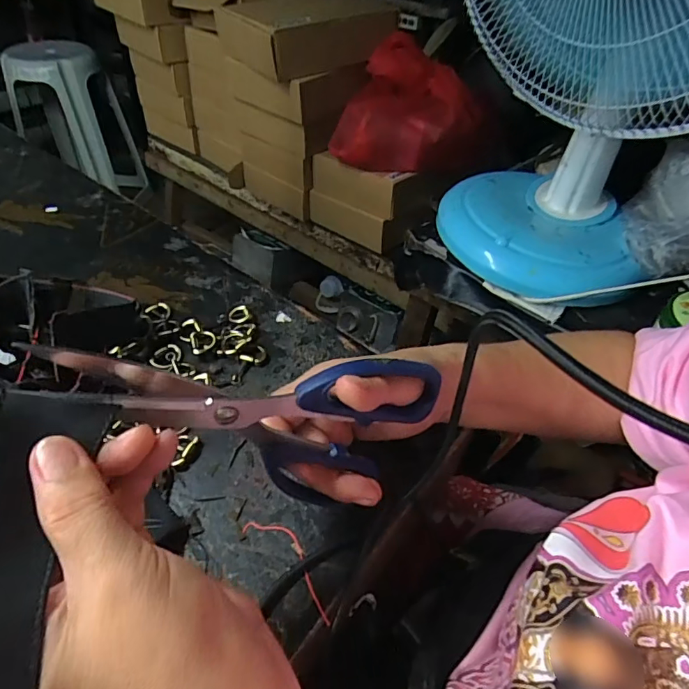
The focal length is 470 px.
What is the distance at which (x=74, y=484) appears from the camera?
157mm

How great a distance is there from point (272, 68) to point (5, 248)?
545mm

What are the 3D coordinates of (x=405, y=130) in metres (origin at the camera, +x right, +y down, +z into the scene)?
(0.102, -0.360, 0.792)

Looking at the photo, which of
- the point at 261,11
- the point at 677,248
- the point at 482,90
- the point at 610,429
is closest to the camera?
the point at 610,429

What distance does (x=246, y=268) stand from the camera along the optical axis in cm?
124.1

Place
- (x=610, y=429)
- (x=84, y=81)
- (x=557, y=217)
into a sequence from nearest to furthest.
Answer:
(x=610, y=429)
(x=557, y=217)
(x=84, y=81)

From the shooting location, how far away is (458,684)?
0.941ft

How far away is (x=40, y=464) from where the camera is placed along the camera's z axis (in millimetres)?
160

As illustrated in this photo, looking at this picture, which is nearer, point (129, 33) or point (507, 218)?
point (507, 218)

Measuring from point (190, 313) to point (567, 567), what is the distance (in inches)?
13.22

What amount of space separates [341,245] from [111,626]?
3.057 ft

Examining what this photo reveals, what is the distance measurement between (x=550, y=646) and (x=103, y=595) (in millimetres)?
194

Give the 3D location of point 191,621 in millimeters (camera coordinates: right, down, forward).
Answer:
(-49, 88, 150)

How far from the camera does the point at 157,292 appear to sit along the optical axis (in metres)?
0.43

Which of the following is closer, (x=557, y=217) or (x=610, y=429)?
(x=610, y=429)

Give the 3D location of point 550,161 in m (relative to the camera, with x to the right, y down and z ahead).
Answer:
(0.363, -0.323, 0.833)

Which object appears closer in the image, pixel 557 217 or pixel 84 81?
pixel 557 217

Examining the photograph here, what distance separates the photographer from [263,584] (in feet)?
0.86

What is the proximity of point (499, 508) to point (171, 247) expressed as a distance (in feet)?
1.43

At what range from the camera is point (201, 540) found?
278 mm

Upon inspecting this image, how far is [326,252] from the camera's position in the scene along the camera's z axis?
1.05 metres

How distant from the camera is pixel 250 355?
1.224 feet

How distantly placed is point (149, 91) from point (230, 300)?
103.9 cm
